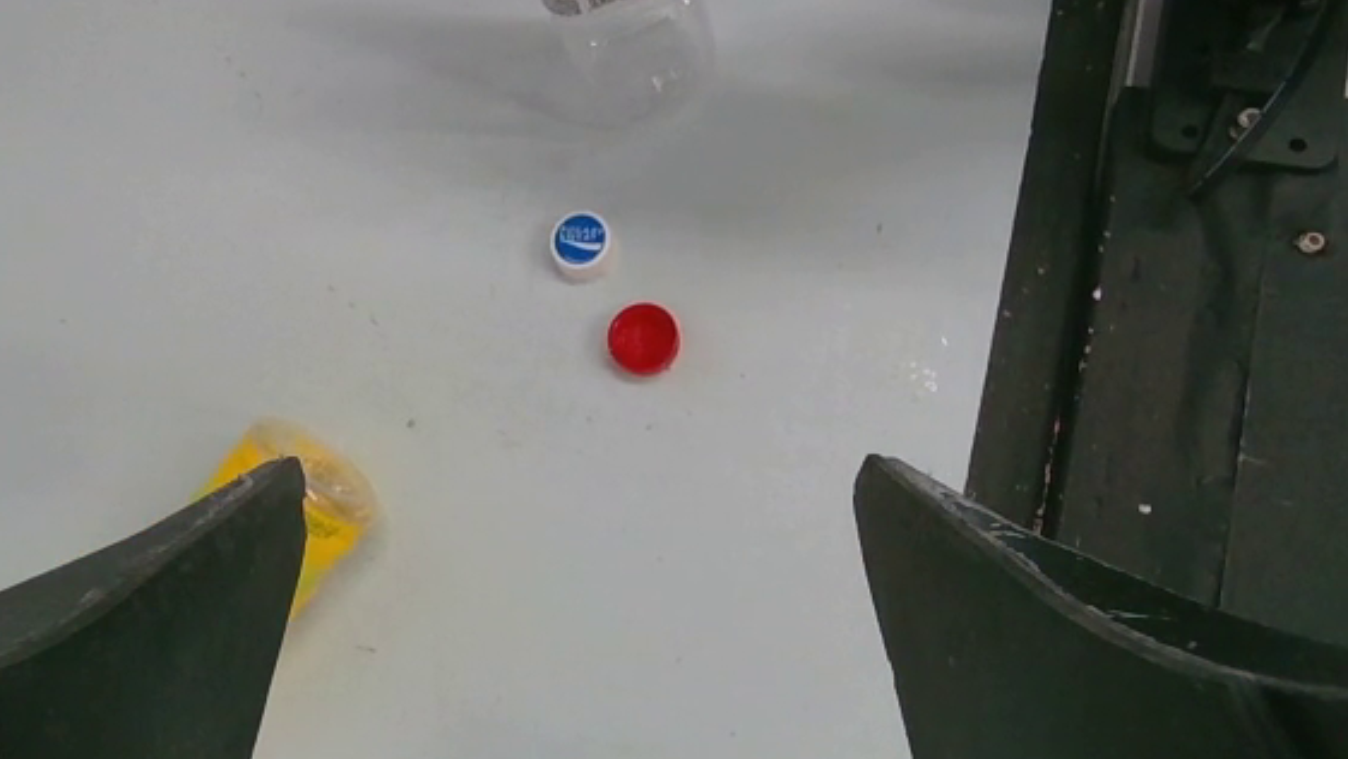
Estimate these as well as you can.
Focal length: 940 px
In the camera image, the red cap at 645,332 is absent from which side of the yellow bottle at 340,500: right or left?
left

If the yellow bottle at 340,500 tows the red cap at 645,332 behind it, which way is the pair heading in the image, right or left?
left

